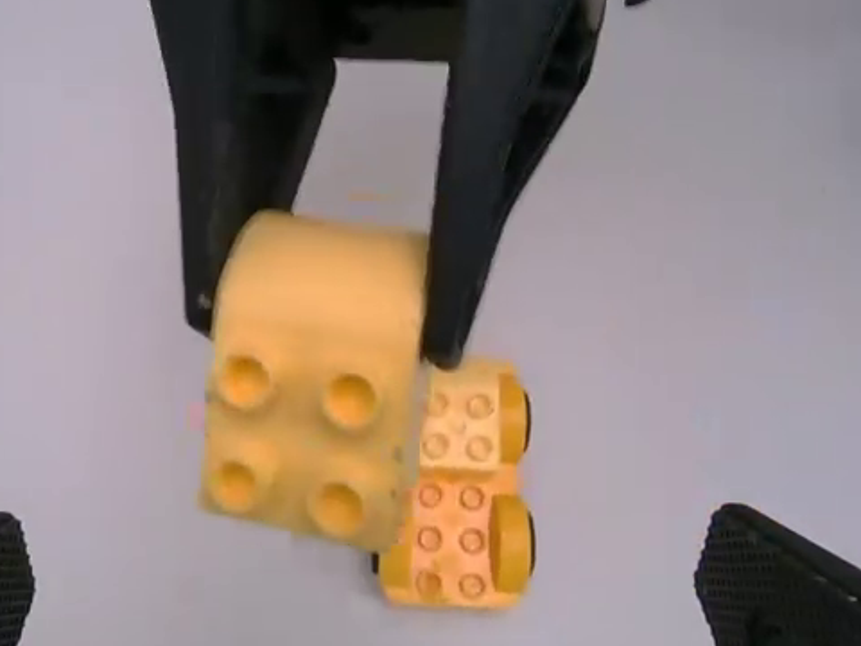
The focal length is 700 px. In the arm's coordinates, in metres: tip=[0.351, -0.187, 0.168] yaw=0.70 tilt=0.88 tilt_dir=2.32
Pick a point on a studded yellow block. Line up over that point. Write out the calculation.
Studded yellow block: at (314, 393)
Where the gripper would land: (369, 551)
Offset right in the picture ≈ -0.007 m
Offset up in the picture ≈ 0.021 m
Picture right, in the arm's axes = (cos(yaw), sin(yaw)) = (cos(0.70), sin(0.70)) = (0.765, 0.644)
Picture up, in the arm's axes = (-sin(yaw), cos(yaw)) = (-0.644, 0.765)
Move = offset right * picture right + offset up * picture up = -0.007 * (0.765, 0.644) + 0.021 * (-0.644, 0.765) = (-0.019, 0.012) m
Target = tip + move = (0.351, -0.187) + (-0.019, 0.012) = (0.332, -0.175) m
Length of the move = sqrt((-0.019)^2 + 0.012^2) = 0.022 m
Lined up before the move (within 0.02 m)? 0.022 >= 0.02, so no
